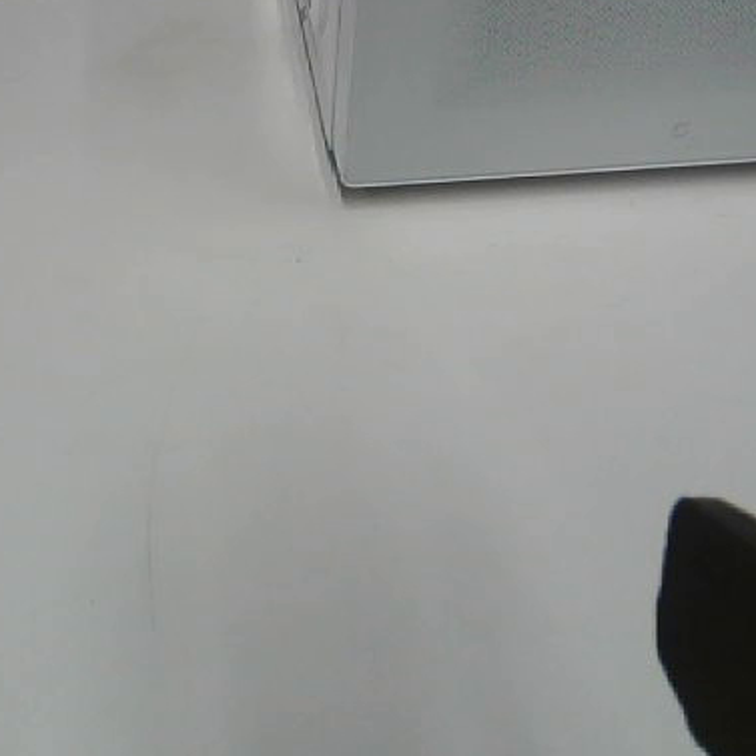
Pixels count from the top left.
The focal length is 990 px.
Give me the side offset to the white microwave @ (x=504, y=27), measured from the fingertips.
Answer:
Right by 5.0 inches
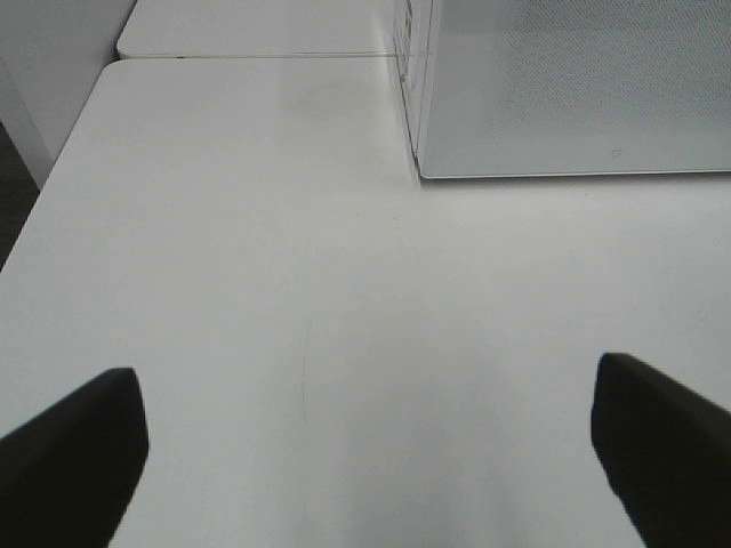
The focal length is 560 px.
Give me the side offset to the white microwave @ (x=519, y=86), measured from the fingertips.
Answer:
Right by 5.1 inches
